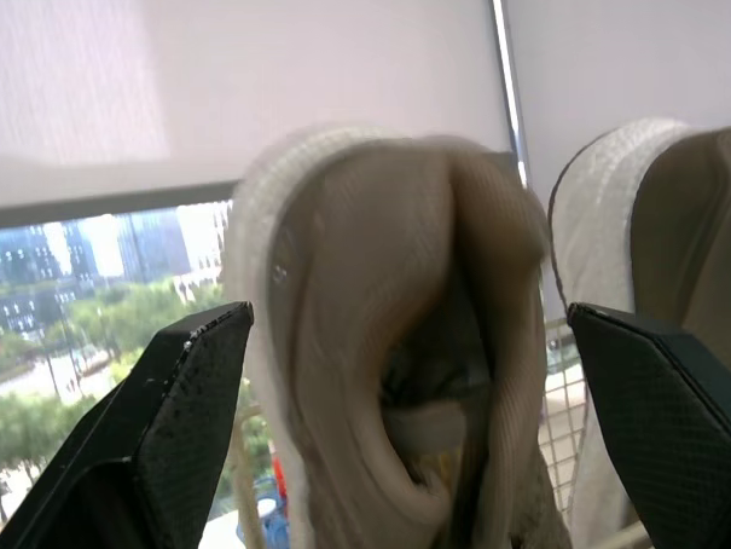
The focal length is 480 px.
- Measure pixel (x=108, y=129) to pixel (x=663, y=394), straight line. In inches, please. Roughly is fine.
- 35 in
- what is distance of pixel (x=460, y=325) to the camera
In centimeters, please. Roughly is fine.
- Its depth is about 11 cm.
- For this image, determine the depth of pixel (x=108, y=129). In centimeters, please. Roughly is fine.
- 78 cm, roughly.
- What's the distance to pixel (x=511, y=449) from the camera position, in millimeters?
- About 108 mm.
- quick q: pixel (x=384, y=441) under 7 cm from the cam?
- No
